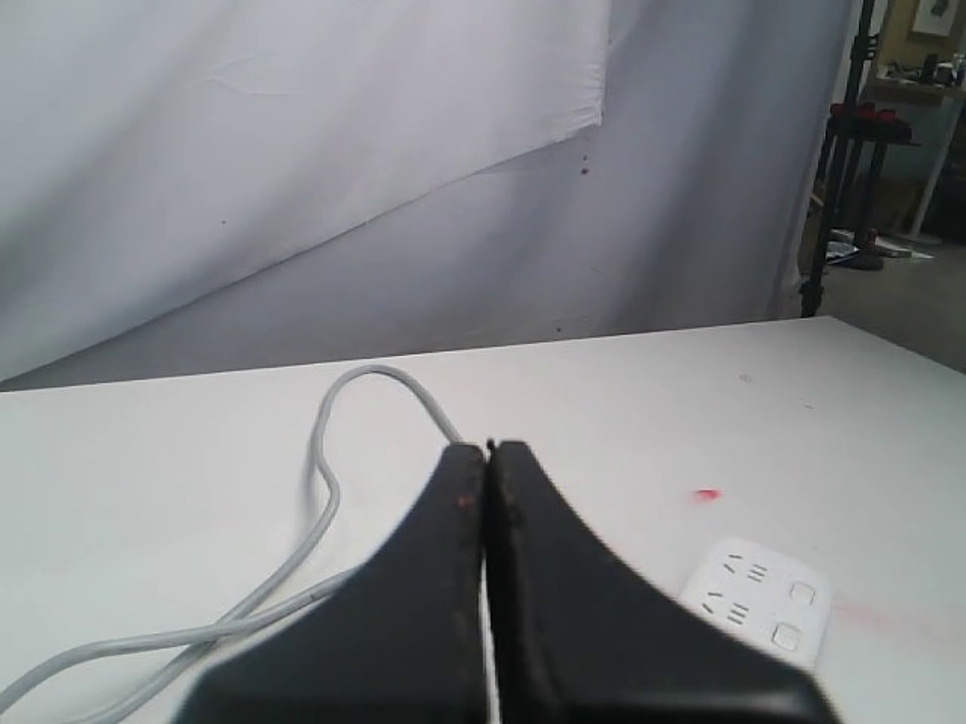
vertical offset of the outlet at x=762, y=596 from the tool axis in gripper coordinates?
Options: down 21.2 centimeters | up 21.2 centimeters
down 21.2 centimeters

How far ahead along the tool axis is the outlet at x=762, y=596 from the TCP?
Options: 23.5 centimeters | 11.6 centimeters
23.5 centimeters

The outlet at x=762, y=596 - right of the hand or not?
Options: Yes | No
Yes

